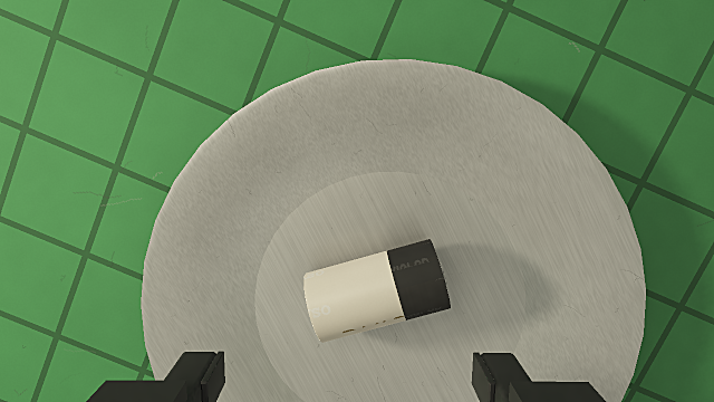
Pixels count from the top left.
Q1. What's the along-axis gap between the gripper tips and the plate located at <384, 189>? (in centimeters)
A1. About 8.1 centimeters along the axis.

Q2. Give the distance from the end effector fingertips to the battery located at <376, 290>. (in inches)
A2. 2.0 inches away.

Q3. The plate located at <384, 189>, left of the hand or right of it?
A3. It's right for the plate located at <384, 189>.

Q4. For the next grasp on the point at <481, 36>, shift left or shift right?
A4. Hmm, right.

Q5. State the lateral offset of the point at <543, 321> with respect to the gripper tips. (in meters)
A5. I'd say 0.097 meters right.

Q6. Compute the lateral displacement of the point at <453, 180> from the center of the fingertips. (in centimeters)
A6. About 5.0 centimeters right.

